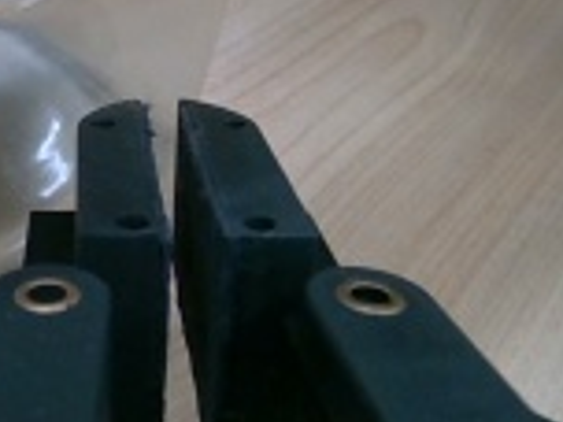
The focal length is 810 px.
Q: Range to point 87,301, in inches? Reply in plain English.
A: Point 87,301 sits 2.8 inches from the camera.
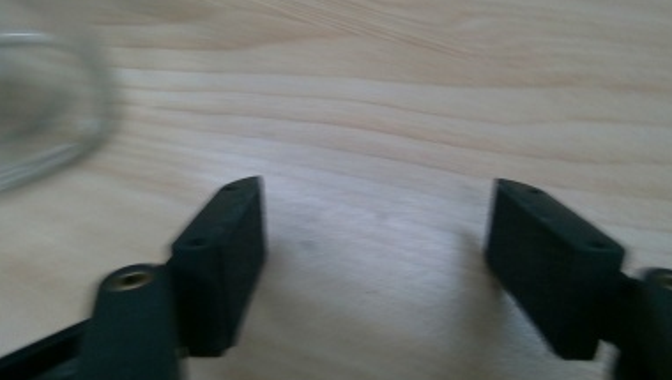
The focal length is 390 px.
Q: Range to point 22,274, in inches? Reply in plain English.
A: Point 22,274 sits 4.4 inches from the camera.
